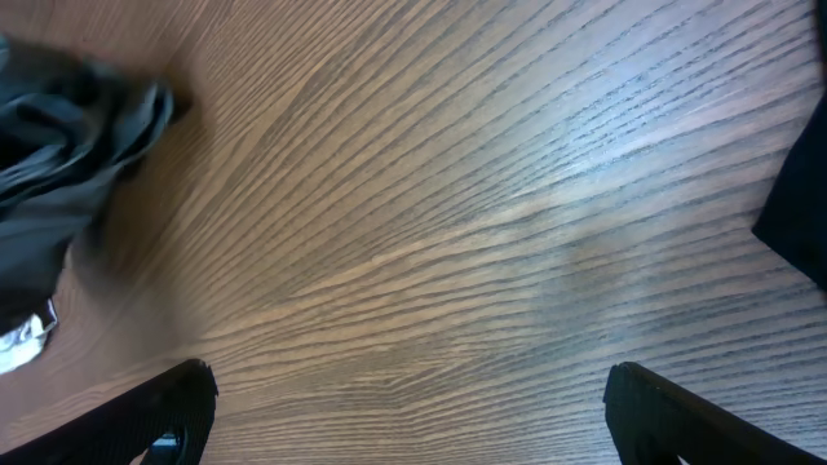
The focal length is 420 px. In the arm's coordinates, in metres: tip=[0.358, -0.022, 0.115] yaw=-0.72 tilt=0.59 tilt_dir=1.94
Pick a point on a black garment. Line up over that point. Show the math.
Black garment: at (84, 118)
Going straight down, the gripper lands at: (543, 267)
Error right in the image ≈ -0.324 m
Error up in the image ≈ 0.079 m
Image right, in the arm's axes = (cos(yaw), sin(yaw)) = (cos(-0.72), sin(-0.72)) = (0.752, -0.659)
Image up, in the arm's axes = (-sin(yaw), cos(yaw)) = (0.659, 0.752)
Move = error right × image right + error up × image up = -0.324 × (0.752, -0.659) + 0.079 × (0.659, 0.752) = (-0.192, 0.273) m
Goal = tip + move = (0.358, -0.022) + (-0.192, 0.273) = (0.166, 0.251) m
Distance to move = √((-0.192)² + 0.273²) = 0.334 m
Lined up already (within 0.02 m)? 0.334 ≥ 0.02, so no
